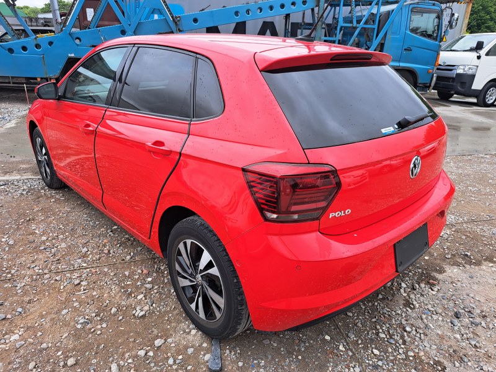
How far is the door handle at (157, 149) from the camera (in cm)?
164.7
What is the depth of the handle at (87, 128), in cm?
228.7
